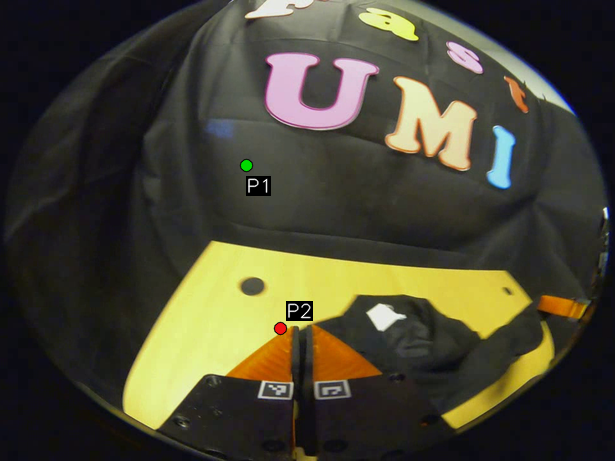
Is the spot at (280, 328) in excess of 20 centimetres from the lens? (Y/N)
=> Y
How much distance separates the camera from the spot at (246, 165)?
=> about 56.9 centimetres
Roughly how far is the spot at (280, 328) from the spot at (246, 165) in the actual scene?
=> about 51.2 centimetres
